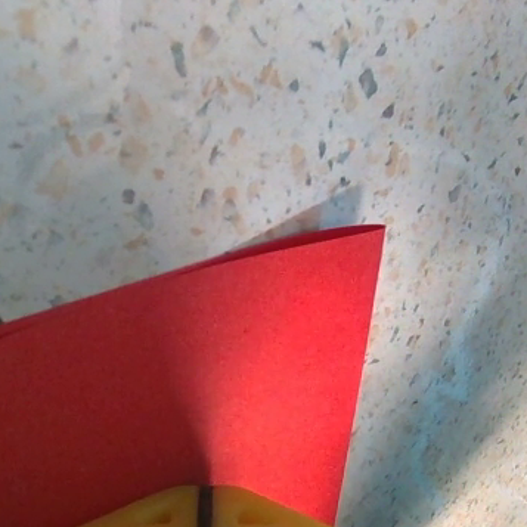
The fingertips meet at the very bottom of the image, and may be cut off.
Operator: In a straight line, how far is the paper @ (x=93, y=411) from the fingertips? Answer in cm.
Robot: 3.4 cm from the fingertips.
